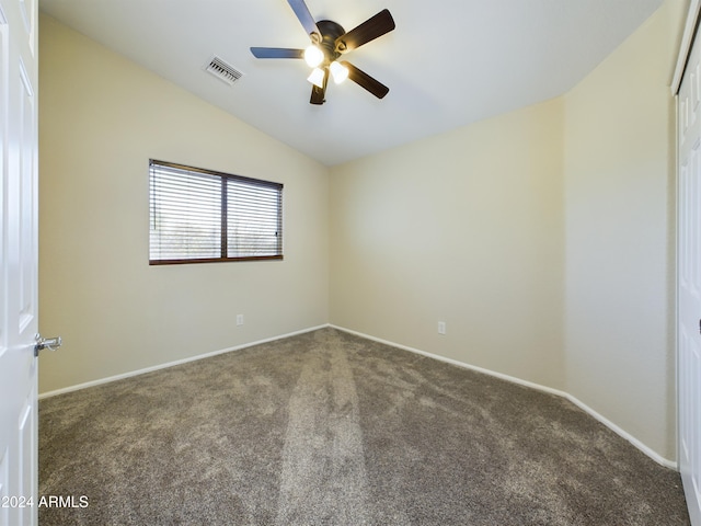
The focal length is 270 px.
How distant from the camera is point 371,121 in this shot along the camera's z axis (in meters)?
2.85

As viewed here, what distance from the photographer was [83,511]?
1.23 meters

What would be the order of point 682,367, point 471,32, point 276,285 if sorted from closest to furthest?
point 682,367
point 471,32
point 276,285

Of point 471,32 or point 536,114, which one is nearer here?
point 471,32

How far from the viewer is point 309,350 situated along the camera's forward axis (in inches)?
127

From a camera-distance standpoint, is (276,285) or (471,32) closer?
(471,32)

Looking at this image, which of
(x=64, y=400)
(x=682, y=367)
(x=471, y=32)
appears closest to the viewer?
(x=682, y=367)

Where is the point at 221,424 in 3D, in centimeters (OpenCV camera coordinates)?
(-87, 109, 185)

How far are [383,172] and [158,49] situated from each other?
243 centimetres

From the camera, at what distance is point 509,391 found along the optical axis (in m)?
2.27

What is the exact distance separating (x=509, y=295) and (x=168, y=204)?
340 centimetres

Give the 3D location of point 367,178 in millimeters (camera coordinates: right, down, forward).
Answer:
(224, -1121, 3633)

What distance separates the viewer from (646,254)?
5.33 feet

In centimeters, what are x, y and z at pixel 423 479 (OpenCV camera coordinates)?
(37, 111, 141)

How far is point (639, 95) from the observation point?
5.43 ft

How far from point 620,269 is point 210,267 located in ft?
11.6

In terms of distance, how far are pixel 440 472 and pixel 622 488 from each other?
0.87 meters

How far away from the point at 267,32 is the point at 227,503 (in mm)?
2894

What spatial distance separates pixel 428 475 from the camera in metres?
1.44

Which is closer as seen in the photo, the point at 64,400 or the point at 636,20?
the point at 636,20

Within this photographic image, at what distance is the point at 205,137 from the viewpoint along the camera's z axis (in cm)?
293

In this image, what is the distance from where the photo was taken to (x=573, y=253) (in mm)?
2121

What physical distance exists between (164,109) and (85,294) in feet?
6.06
